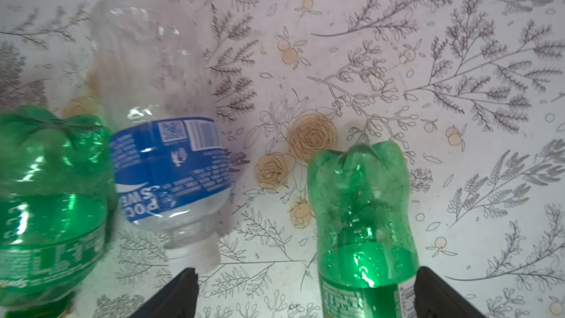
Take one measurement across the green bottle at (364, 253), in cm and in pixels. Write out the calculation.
Physical size ≈ 5.5 cm
Endpoints: (318, 259), (415, 248)
Size in pixels = sqrt((415 - 318)^2 + (259 - 248)^2) = 98 px
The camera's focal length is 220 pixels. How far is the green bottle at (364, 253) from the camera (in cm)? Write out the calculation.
Distance = focal length * physical size / size in pixels = 220 * 5.5 / 98 = 12.3 cm
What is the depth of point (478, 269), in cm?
16.5
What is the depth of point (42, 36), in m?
0.20
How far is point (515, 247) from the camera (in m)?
0.16
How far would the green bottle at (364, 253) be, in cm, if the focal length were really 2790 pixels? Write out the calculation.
Distance = focal length * physical size / size in pixels = 2790 * 5.5 / 98 = 156.6 cm
